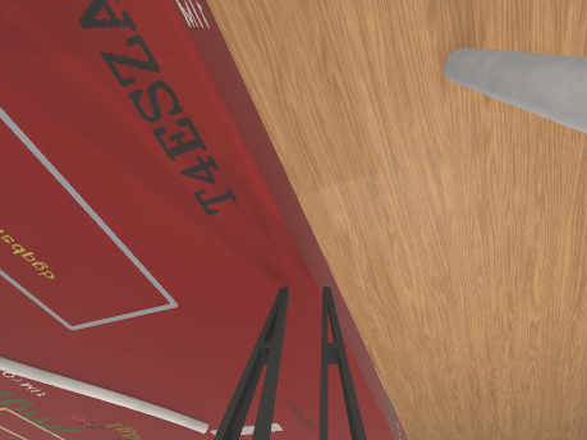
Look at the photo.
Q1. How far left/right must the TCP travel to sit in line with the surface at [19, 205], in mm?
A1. 110 mm to the left.

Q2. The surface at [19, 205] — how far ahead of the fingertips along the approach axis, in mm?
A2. 6 mm.

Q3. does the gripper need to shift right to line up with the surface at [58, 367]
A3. No.

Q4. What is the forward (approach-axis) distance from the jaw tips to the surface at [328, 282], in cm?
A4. 1.9 cm.

